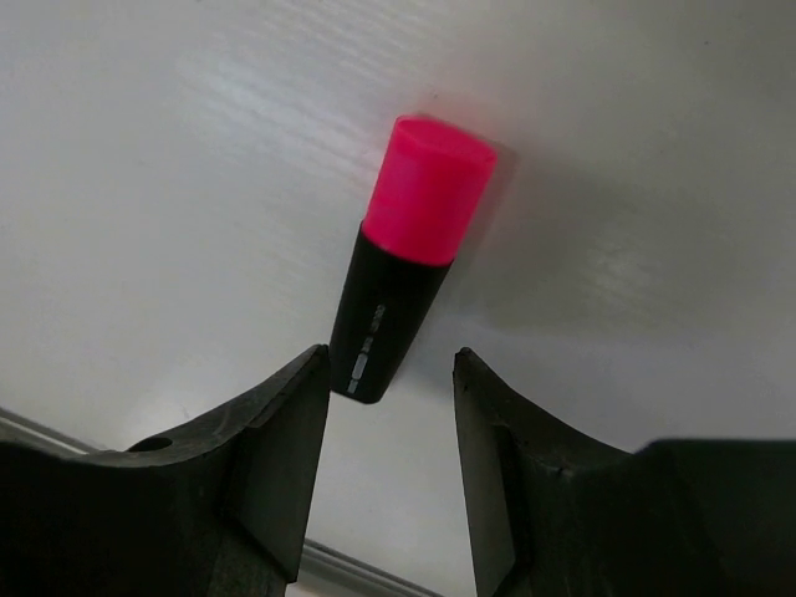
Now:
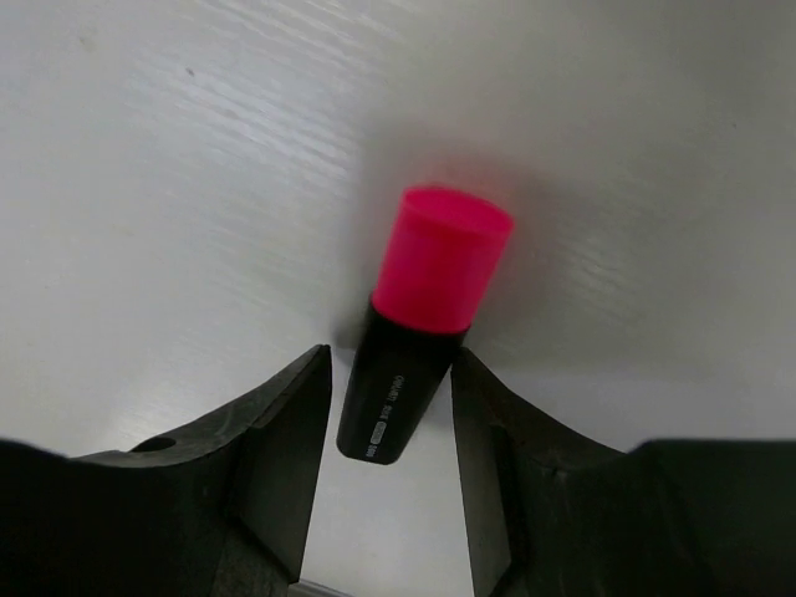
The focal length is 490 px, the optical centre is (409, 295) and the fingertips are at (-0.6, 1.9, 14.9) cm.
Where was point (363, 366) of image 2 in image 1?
[351, 296]
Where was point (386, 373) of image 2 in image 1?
[370, 304]
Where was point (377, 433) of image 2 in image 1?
[358, 367]
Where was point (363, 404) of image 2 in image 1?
[348, 337]
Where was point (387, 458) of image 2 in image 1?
[370, 396]
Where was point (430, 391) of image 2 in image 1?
[414, 326]
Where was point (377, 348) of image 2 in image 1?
[365, 277]
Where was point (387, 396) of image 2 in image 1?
[369, 327]
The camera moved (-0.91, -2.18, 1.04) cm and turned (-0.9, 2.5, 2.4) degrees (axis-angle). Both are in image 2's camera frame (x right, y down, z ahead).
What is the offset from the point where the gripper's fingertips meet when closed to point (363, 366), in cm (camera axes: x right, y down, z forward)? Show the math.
Match in image 1: (351, 296)
Lens distortion: small
Corrected for the turn = (351, 296) rotated by (0.9, -2.5, -2.4) degrees = (329, 291)
Shift in y = 291 - 366 = -75 px
Pixels from centre = 291 - 295 = -4 px
Depth = (focal length · move down - pixels from centre · move ahead) / shift = (490 · (-2.18) - (-4) · 1.04) / (-75) = (-1068.2 - (-4.16)) / (-75) = -1064.04 / (-75) = 14.2 cm
Right of the camera = (x - centre x) · depth / focal length = (363 - 409) · 14.2 / 490 = -1.3 cm
Down from the camera = (y - centre y) · depth / focal length = (366 - 295) · 14.2 / 490 = 2.1 cm
Offset = (right, down, depth) - fingertips = (-1.3, 2.1, 14.2) - (-0.6, 1.9, 14.9) = (-0.7, 0.2, -0.7) cm
Between the fingers? yes
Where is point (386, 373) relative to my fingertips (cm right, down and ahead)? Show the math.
Match in image 1: (370, 304)
Lens distortion: small
Corrected for the turn = (370, 304) rotated by (0.9, -2.5, -2.4) degrees = (349, 298)
Shift in y = 298 - 373 = -75 px
Pixels from centre = 298 - 295 = 3 px
Depth = (focal length · move down - pixels from centre · move ahead) / shift = (490 · (-2.18) - 3 · 1.04) / (-75) = (-1068.2 - 3.12) / (-75) = -1071.32 / (-75) = 14.3 cm
Right of the camera = (x - centre x) · depth / focal length = (386 - 409) · 14.3 / 490 = -0.7 cm
Down from the camera = (y - centre y) · depth / focal length = (373 - 295) · 14.3 / 490 = 2.3 cm
Offset = (right, down, depth) - fingertips = (-0.7, 2.3, 14.3) - (-0.6, 1.9, 14.9) = (-0.1, 0.4, -0.6) cm
Between the fingers? yes
